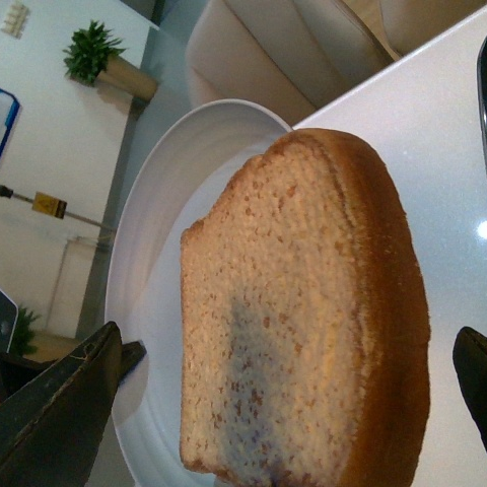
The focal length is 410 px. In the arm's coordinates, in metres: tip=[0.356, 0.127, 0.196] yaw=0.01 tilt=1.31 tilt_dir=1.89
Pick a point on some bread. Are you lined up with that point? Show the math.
Bread: pixel (294, 326)
Going straight down, the gripper lands at: (293, 342)
Error right in the image ~ 0.000 m
Error up in the image ~ 0.004 m
Image right, in the arm's axes = (cos(yaw), sin(yaw)) = (cos(0.01), sin(0.01)) = (1.000, 0.010)
Image up, in the arm's axes = (-sin(yaw), cos(yaw)) = (-0.010, 1.000)
Move = error right * image right + error up * image up = 0.000 * (1.000, 0.010) + 0.004 * (-0.010, 1.000) = (0.000, 0.004) m
Target = tip + move = (0.356, 0.127) + (0.000, 0.004) = (0.356, 0.131) m
Distance to move = sqrt(0.000**2 + 0.004**2) = 0.004 m
Lined up (within 0.02 m)? 0.004 < 0.02, so yes
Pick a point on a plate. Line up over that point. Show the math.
Plate: pixel (153, 264)
Going straight down, the gripper lands at: (293, 342)
Error right in the image ~ -0.157 m
Error up in the image ~ 0.119 m
Image right, in the arm's axes = (cos(yaw), sin(yaw)) = (cos(0.01), sin(0.01)) = (1.000, 0.010)
Image up, in the arm's axes = (-sin(yaw), cos(yaw)) = (-0.010, 1.000)
Move = error right * image right + error up * image up = -0.157 * (1.000, 0.010) + 0.119 * (-0.010, 1.000) = (-0.158, 0.117) m
Target = tip + move = (0.356, 0.127) + (-0.158, 0.117) = (0.198, 0.244) m
Distance to move = sqrt((-0.158)**2 + 0.117**2) = 0.197 m
Lined up to begin with (within 0.02 m)? 0.197 >= 0.02, so no
